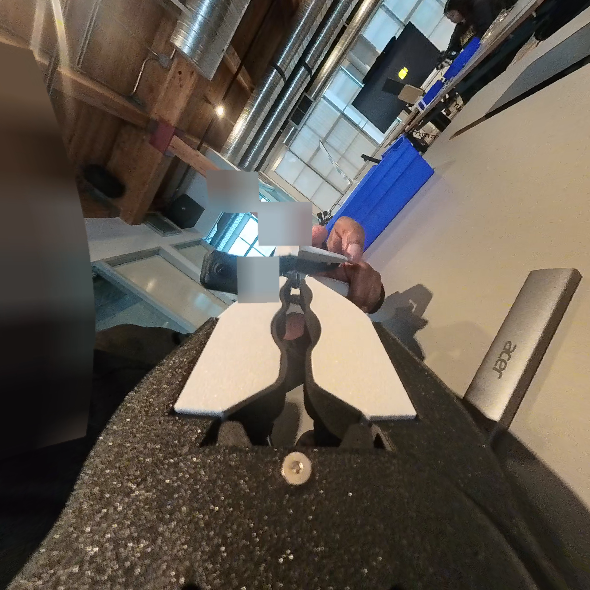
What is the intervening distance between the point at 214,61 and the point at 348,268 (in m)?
3.12

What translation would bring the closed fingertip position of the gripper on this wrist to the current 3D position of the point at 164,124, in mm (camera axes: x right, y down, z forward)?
(-1495, -1947, 2696)

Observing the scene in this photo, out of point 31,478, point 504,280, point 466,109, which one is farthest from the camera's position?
point 466,109

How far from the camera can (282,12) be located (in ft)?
11.95

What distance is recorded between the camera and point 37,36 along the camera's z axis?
1.66 meters

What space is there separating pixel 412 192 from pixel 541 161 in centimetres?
31.4

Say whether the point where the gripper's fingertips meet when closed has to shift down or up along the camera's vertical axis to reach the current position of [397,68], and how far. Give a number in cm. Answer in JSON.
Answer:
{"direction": "up", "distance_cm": 418.2}

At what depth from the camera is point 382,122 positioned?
196.63 inches

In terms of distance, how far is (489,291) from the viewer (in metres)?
0.19

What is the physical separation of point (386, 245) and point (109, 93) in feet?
10.47

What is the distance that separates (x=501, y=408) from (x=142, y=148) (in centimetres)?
388.6

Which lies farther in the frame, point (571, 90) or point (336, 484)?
point (571, 90)

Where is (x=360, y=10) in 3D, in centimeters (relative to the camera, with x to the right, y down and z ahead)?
(121.0, -527.1, 458.8)

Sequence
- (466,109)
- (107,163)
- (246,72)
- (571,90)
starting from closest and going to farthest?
(571,90) → (466,109) → (107,163) → (246,72)

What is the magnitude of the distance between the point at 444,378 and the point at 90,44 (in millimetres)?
3572

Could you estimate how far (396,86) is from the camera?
9.755 feet

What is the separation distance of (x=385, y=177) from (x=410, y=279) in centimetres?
32.2

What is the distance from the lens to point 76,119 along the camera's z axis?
2411mm

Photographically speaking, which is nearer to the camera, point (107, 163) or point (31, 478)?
point (31, 478)

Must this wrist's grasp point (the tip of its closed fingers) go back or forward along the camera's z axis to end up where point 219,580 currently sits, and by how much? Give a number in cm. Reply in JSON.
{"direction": "back", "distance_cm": 10.7}

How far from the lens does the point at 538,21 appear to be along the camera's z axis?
157.9 centimetres

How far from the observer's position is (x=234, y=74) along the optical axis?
143.32 inches

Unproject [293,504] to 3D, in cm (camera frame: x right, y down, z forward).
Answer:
(0.0, 3.7, 4.4)

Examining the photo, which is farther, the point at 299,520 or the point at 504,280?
the point at 504,280

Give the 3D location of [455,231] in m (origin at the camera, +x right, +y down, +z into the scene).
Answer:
(0.187, -0.074, 0.288)

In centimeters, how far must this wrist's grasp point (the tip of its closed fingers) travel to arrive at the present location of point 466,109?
82.0

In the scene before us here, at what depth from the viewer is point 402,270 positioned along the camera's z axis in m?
0.34
